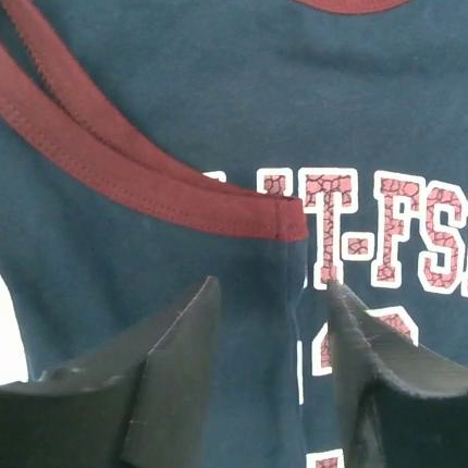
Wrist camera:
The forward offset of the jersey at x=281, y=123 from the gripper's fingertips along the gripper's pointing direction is 7.8 centimeters.
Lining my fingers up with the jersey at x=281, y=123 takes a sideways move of 0.3 centimeters right.
